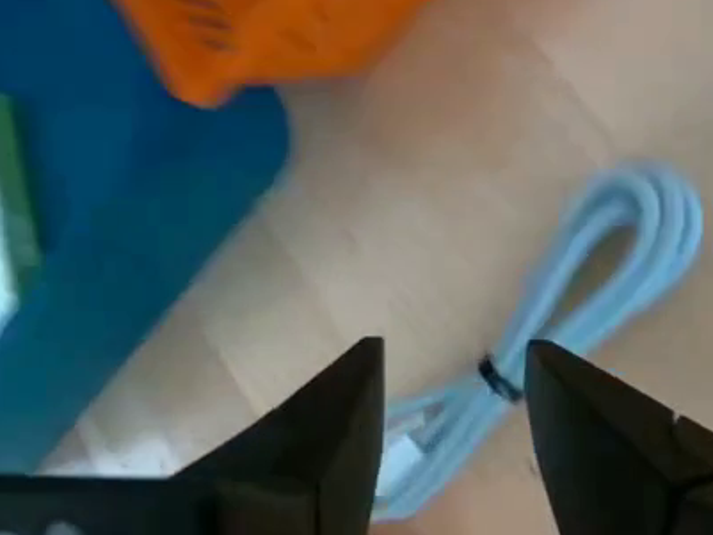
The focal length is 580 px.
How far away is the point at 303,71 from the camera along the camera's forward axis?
137 mm

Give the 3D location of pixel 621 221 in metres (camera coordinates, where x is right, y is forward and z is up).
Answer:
(0.058, 0.123, 0.010)

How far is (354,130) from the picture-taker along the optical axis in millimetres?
163

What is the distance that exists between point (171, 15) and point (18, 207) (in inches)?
5.78

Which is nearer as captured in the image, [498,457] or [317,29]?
[317,29]

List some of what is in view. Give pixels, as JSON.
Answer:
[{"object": "pale blue cable", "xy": [582, 297]}]

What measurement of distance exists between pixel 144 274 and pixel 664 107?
0.145m

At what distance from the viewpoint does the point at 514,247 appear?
0.468 ft

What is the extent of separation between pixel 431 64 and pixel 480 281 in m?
0.058

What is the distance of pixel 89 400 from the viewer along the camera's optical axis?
23.9 centimetres

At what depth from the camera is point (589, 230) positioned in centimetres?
12.5

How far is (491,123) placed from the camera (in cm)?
14.2

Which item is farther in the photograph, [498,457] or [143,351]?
[143,351]

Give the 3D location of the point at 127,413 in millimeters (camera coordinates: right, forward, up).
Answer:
(-90, 233, -58)

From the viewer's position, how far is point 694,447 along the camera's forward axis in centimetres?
6.2

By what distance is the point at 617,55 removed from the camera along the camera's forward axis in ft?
0.410

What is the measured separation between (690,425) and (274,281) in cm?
13.6

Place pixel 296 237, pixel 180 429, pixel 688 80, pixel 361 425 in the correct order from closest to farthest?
pixel 361 425
pixel 688 80
pixel 296 237
pixel 180 429
